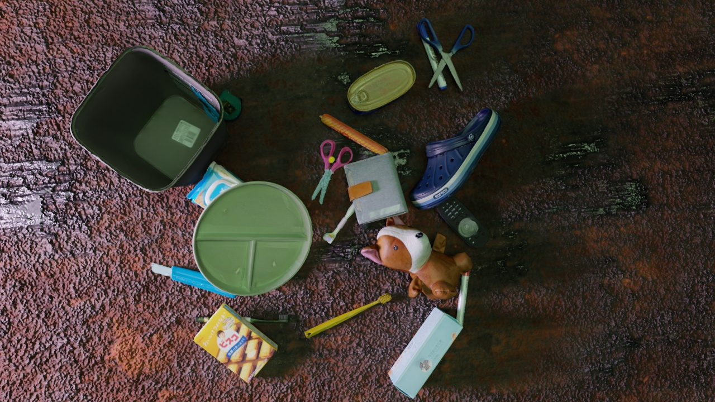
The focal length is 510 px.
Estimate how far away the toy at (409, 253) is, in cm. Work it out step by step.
Edge pixels: (377, 233), (456, 294)
True span across the line of sight ~ 19.6 cm
Span in pixels = sqrt((456 - 377)**2 + (294 - 233)**2) = 100 px
Depth = focal length * true span / span in pixels = 510 * 19.6 / 100 = 100.0 cm
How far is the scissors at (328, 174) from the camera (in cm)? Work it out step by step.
Edge pixels: (344, 146), (319, 204)
True span across the line of sight ~ 12.9 cm
Span in pixels = sqrt((344 - 319)**2 + (204 - 146)**2) = 63 px
Depth = focal length * true span / span in pixels = 510 * 12.9 / 63 = 104.4 cm
